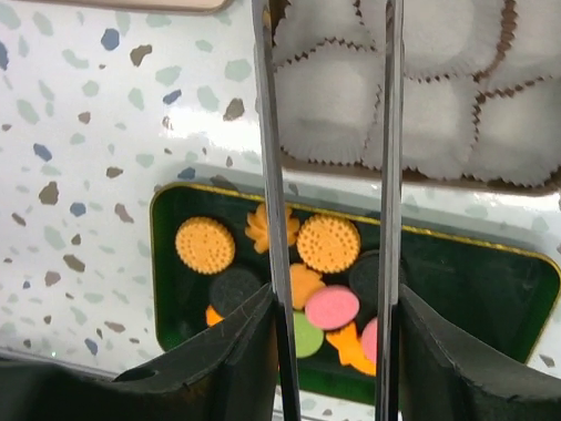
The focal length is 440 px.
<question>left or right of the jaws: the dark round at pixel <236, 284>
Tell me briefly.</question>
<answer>The answer is left.</answer>
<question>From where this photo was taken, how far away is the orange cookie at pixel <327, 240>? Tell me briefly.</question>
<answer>About 0.331 meters from the camera.</answer>
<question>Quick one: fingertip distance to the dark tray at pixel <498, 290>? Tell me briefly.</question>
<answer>Approximately 0.236 meters.</answer>
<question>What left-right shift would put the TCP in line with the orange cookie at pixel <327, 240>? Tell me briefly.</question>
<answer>I'd say 0.008 meters to the left.</answer>
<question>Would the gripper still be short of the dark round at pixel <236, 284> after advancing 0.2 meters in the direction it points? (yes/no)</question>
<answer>No.</answer>
